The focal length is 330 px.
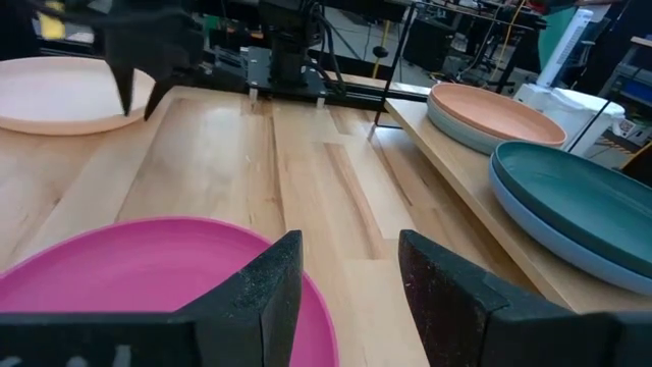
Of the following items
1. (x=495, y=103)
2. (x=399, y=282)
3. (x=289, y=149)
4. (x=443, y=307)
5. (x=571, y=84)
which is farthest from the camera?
(x=571, y=84)

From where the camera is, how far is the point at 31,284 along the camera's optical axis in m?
0.190

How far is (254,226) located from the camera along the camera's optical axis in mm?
286

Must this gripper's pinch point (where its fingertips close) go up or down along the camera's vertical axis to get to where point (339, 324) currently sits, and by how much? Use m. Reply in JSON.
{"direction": "down", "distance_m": 0.078}

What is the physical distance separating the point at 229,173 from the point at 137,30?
0.480 feet

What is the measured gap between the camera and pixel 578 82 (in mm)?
4030

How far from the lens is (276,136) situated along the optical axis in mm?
423

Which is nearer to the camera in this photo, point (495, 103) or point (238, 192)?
point (238, 192)

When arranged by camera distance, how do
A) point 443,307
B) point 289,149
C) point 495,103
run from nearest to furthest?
1. point 443,307
2. point 289,149
3. point 495,103

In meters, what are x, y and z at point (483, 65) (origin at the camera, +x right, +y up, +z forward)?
(1.934, 1.460, 3.989)

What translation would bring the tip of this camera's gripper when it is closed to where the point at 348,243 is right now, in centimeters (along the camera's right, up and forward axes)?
(1.1, -3.3, 18.5)

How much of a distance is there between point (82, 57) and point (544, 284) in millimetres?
618

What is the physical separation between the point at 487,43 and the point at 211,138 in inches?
170.35

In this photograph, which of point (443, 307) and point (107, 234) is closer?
point (443, 307)

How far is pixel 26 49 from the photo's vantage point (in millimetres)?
432

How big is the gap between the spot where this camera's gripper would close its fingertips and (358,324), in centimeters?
14.6

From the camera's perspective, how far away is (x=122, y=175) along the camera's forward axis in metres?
0.301

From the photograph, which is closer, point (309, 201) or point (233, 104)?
point (309, 201)

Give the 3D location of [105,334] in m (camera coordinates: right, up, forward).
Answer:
(-0.023, -0.016, 0.035)

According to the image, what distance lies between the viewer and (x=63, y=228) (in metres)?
0.241

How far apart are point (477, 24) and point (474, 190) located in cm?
453.5

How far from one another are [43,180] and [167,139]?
11.9 centimetres

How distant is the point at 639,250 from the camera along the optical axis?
0.884 feet

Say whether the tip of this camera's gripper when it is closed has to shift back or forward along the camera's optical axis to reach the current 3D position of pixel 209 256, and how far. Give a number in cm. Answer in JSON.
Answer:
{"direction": "forward", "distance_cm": 13.0}

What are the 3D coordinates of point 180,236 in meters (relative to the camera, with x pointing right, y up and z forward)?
(-0.107, -0.038, 0.246)

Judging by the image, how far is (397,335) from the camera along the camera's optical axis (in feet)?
0.756

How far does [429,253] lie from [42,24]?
0.627 metres
